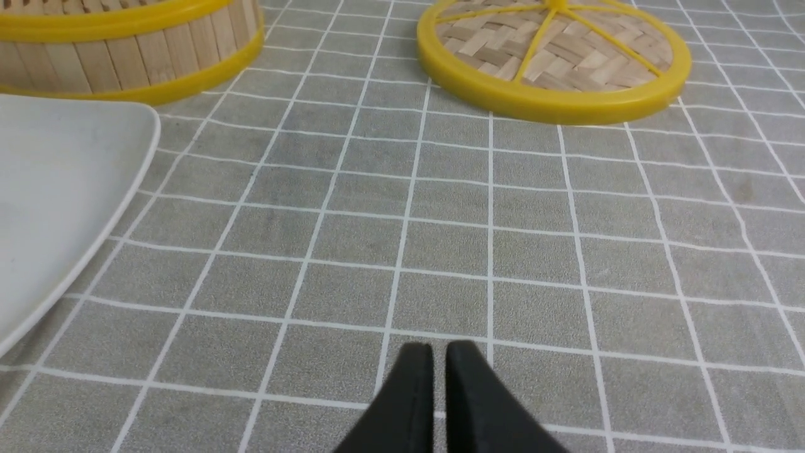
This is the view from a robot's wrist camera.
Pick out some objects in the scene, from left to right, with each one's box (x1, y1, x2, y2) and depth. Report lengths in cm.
white plate: [0, 95, 160, 355], 33.4 cm
yellow woven basket: [0, 0, 264, 105], 37.8 cm
yellow woven basket lid: [418, 0, 691, 123], 42.6 cm

